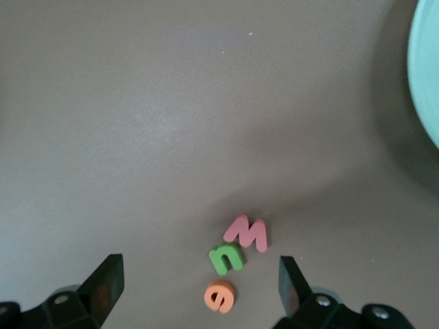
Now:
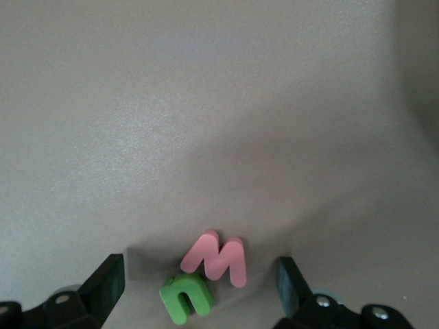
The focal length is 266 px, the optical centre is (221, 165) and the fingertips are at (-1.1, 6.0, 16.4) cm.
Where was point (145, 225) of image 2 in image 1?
[191, 201]
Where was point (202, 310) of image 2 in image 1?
[237, 267]
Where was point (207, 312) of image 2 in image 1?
[241, 267]
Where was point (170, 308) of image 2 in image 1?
[216, 264]
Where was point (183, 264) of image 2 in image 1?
[225, 236]
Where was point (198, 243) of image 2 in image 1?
[235, 222]
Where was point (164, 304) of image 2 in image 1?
[212, 262]
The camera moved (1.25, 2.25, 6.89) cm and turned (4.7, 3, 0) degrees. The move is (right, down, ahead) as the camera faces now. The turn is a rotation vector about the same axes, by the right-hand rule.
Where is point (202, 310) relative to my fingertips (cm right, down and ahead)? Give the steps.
Same point in image 1: (237, 267)
Lens distortion: small
Without the rotation = (237, 267) rotated by (-4.7, -3, 0) degrees = (223, 293)
Parallax in x = 223 - 202 = 21 px
Pixels from centre = 223 - 221 = 2 px
Depth = (focal length × move right - pixels from centre × move ahead) / parallax = (266 × 1.25 - 2 × 6.89) / 21 = (332.5 - 13.78) / 21 = 318.72 / 21 = 15.2 cm
Right of the camera = (x - centre x) × depth / focal length = (202 - 221) × 15.2 / 266 = -1.1 cm
Down from the camera = (y - centre y) × depth / focal length = (310 - 165) × 15.2 / 266 = 8.3 cm
From the fingertips = (right, down, depth) - fingertips = (-1.1, 8.3, 15.2) - (-1.1, 6.0, 16.4) = (0.0, 2.3, -1.2) cm
Is that point where the fingertips would close? no
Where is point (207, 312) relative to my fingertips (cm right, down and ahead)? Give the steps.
Same point in image 1: (241, 267)
Lens distortion: small, but there's too little parallax to triangulate reliably
Estimated depth ≈ 14.5 cm
Right of the camera = (x - centre x) × depth / focal length = (207 - 221) × 14.5 / 266 = -0.8 cm
Down from the camera = (y - centre y) × depth / focal length = (312 - 165) × 14.5 / 266 = 8.0 cm
From the fingertips = (right, down, depth) - fingertips = (-0.8, 8.0, 14.5) - (-1.1, 6.0, 16.4) = (0.3, 2.0, -1.9) cm
Is that point where the fingertips would close? no
